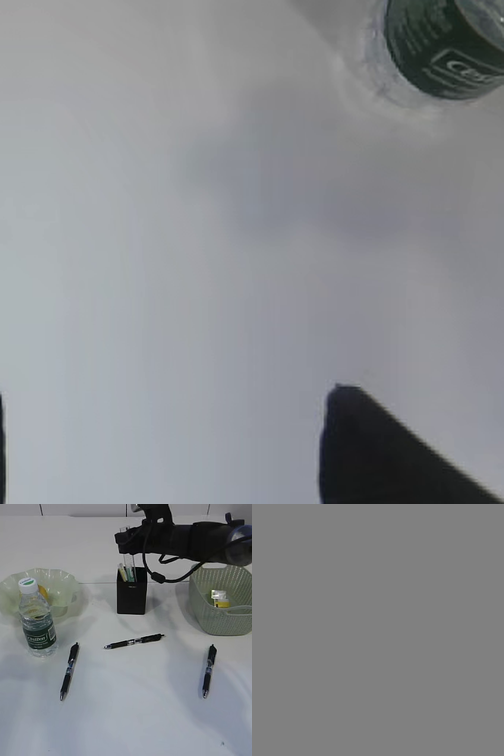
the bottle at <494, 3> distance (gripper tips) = 191 mm
